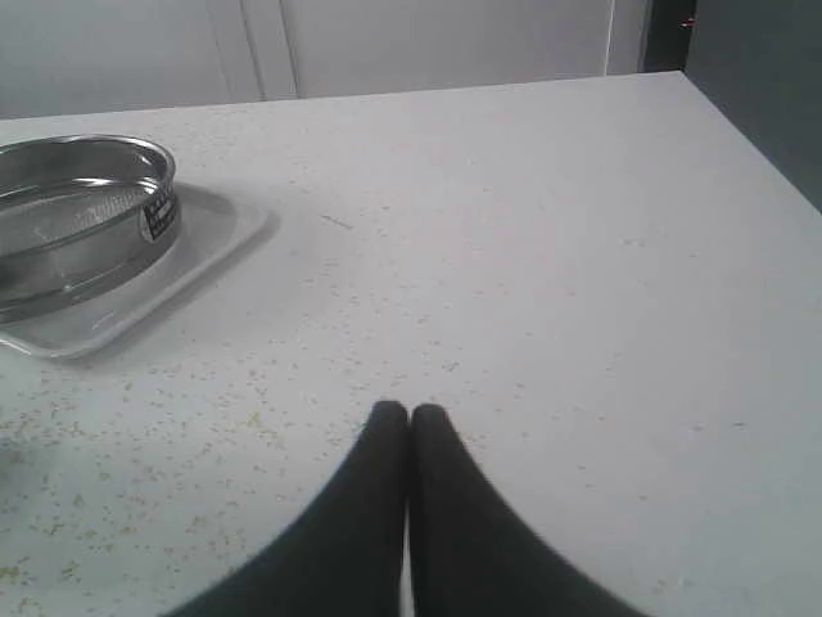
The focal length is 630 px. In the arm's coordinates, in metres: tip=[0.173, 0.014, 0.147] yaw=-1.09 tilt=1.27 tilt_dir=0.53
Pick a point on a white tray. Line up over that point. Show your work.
White tray: pixel (207, 237)
Spot straight below the gripper: below the picture
Gap right in the picture ~ -0.175 m
Gap up in the picture ~ 0.333 m
Picture right, in the arm's axes = (cos(yaw), sin(yaw)) = (cos(-1.09), sin(-1.09)) = (0.462, -0.887)
Picture up, in the arm's axes = (-sin(yaw), cos(yaw)) = (0.887, 0.462)
Move = gap right * picture right + gap up * picture up = -0.175 * (0.462, -0.887) + 0.333 * (0.887, 0.462) = (0.215, 0.309) m
Goal = tip + move = (0.173, 0.014) + (0.215, 0.309) = (0.388, 0.323) m
Length of the move = sqrt(0.215**2 + 0.309**2) = 0.376 m
Lined up before moving (within 0.02 m)? 0.376 >= 0.02, so no
